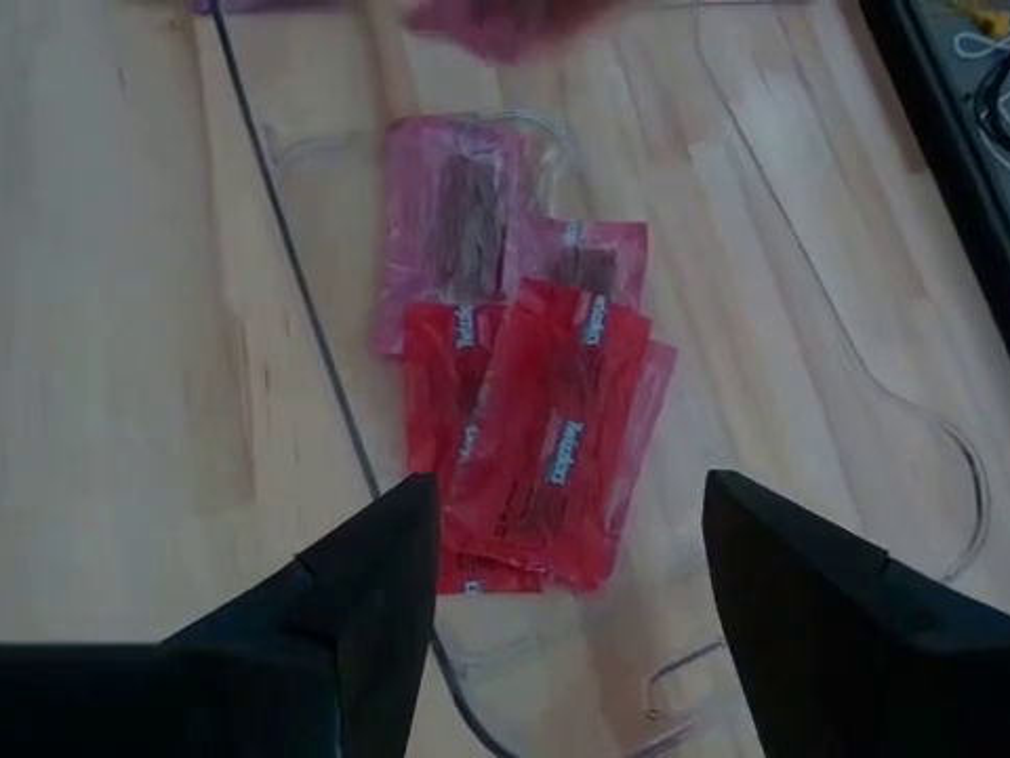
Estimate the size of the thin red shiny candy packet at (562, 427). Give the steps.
Real size ≈ 11.2 cm
Edges: (518, 567), (604, 297)
Size in the image = √((604 - 518)² + (567 - 297)²) = 283 px
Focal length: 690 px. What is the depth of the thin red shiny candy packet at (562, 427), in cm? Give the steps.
Depth = focal length × real size / size in the image = 690 × 11.2 / 283 = 27.3 cm
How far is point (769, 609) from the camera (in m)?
0.081
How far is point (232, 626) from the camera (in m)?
0.062
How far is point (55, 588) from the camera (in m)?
0.224
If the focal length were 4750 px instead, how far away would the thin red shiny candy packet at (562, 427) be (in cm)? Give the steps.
Depth = focal length × real size / size in the image = 4750 × 11.2 / 283 = 188.0 cm
